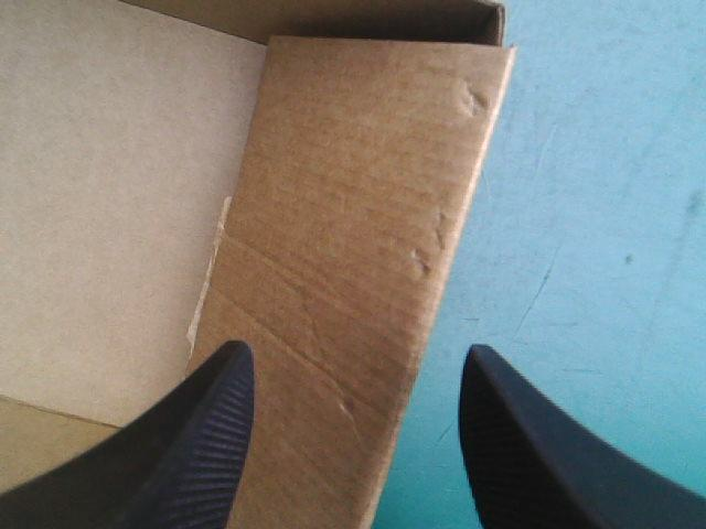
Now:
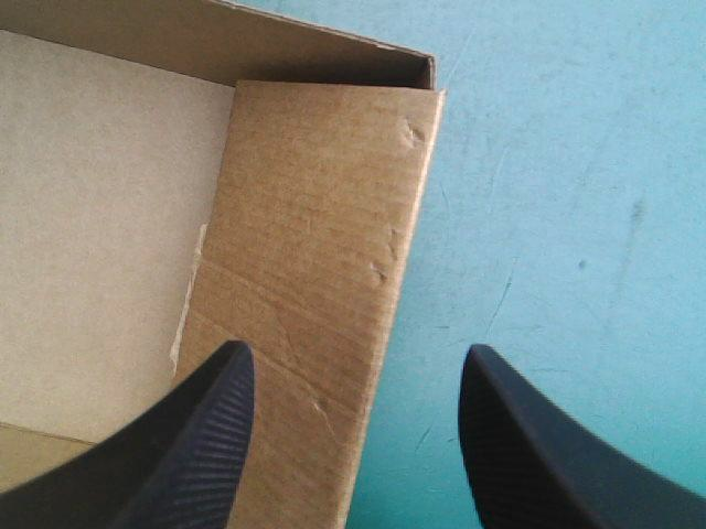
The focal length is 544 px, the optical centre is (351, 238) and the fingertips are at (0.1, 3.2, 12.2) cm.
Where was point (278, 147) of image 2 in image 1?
[312, 112]
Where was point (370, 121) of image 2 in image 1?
[421, 84]
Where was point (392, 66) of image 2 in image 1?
[449, 19]
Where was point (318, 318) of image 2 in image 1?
[349, 309]
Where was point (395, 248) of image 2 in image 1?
[443, 235]
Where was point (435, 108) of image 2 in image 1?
[503, 69]
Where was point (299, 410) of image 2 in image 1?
[323, 409]
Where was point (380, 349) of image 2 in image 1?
[417, 350]
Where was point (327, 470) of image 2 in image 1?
[350, 478]
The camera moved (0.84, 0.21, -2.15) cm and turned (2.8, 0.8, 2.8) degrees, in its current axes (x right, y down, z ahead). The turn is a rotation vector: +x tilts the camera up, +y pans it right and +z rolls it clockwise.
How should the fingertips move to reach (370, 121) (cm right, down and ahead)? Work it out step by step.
In image 1: (421, 84)
Lens distortion: small
Without the rotation = (421, 84) rotated by (-2.8, -0.8, -2.8) degrees = (406, 110)
Parallax in x = 406 − 370 = 36 px
Pixels from centre = 406 − 351 = 55 px
Depth = (focal length × move right − pixels from centre × move ahead) ÷ parallax = (544 × 0.84 − 55 × (-2.15)) ÷ 36 = (456.96 − (-118.25)) ÷ 36 = 575.21 ÷ 36 = 16.0 cm
Right of the camera = (x − centre x) × depth ÷ focal length = (370 − 351) × 16.0 ÷ 544 = 0.6 cm
Down from the camera = (y − centre y) × depth ÷ focal length = (121 − 238) × 16.0 ÷ 544 = -3.4 cm
Offset = (right, down, depth) − fingertips = (0.6, -3.4, 16.0) − (0.1, 3.2, 12.2) = (0.5, -6.6, 3.8) cm
Would the fingertips close on that exact spot? no
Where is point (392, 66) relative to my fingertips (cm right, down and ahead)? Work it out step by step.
In image 1: (449, 19)
Lens distortion: small
Without the rotation = (449, 19) rotated by (-2.8, -0.8, -2.8) degrees = (430, 46)
Parallax in x = 430 − 392 = 38 px
Pixels from centre = 430 − 351 = 79 px
Depth = (focal length × move right − pixels from centre × move ahead) ÷ parallax = (544 × 0.84 − 79 × (-2.15)) ÷ 38 = (456.96 − (-169.85)) ÷ 38 = 626.81 ÷ 38 = 16.5 cm
Right of the camera = (x − centre x) × depth ÷ focal length = (392 − 351) × 16.5 ÷ 544 = 1.2 cm
Down from the camera = (y − centre y) × depth ÷ focal length = (66 − 238) × 16.5 ÷ 544 = -5.2 cm
Offset = (right, down, depth) − fingertips = (1.2, -5.2, 16.5) − (0.1, 3.2, 12.2) = (1.1, -8.4, 4.3) cm
Would the fingertips close on that exact spot? no
